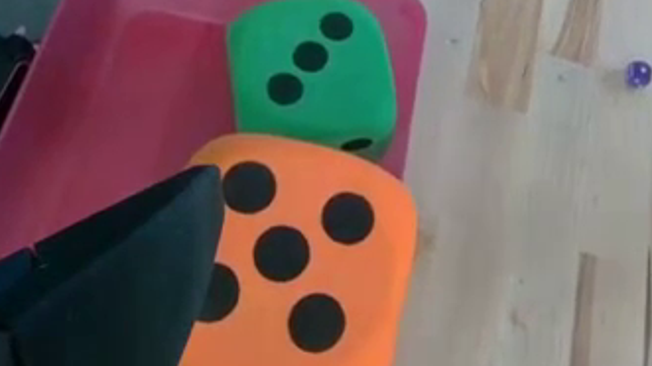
Given the pink tray at (x=125, y=103) and the green die at (x=308, y=54), the object closer to the gripper's fingertips is the green die.
If the orange die at (x=296, y=329) were picked up and set down at the pink tray at (x=125, y=103), it would have traveled across the image to the left.
The orange die at (x=296, y=329) is the target; the vertical direction the pink tray at (x=125, y=103) needs to travel in the image is down.
